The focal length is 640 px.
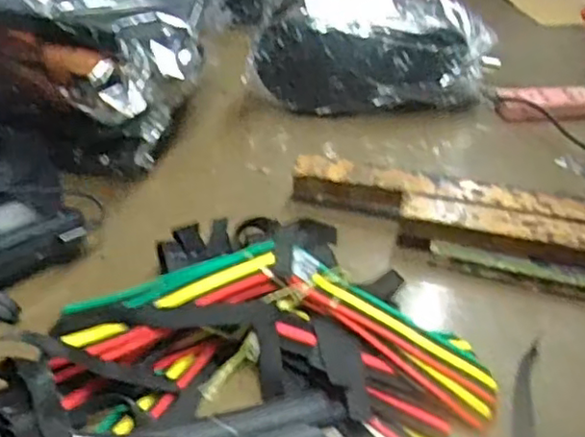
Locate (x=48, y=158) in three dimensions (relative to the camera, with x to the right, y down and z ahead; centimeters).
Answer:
(-25.7, -6.3, 67.3)

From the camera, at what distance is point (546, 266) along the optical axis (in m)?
0.578

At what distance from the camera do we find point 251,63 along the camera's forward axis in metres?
0.775

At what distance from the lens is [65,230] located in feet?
1.885

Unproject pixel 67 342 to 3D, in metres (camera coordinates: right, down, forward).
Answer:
(-0.160, 0.088, 0.458)

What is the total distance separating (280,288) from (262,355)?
0.176 ft

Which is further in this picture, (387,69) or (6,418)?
(387,69)

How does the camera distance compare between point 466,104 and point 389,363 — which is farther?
point 466,104

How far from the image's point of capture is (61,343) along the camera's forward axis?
454mm

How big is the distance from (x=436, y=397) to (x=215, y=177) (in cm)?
45.8

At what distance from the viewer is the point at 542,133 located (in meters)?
0.793

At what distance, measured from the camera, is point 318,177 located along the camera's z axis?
0.650 meters

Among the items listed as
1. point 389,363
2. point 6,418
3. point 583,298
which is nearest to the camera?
point 6,418

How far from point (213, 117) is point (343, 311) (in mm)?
409

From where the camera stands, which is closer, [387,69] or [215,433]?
[215,433]

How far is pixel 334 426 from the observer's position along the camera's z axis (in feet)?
1.517

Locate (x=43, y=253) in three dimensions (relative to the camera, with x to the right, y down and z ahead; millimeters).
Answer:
(-218, 30, 563)

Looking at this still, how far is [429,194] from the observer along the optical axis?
622 mm

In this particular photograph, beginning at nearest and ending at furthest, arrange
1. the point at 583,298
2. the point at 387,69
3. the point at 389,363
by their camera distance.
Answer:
the point at 389,363, the point at 583,298, the point at 387,69

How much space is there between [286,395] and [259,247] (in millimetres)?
119

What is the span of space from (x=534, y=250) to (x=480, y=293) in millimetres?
62

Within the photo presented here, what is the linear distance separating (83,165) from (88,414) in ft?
0.987

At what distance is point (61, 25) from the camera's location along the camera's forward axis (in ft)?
1.943
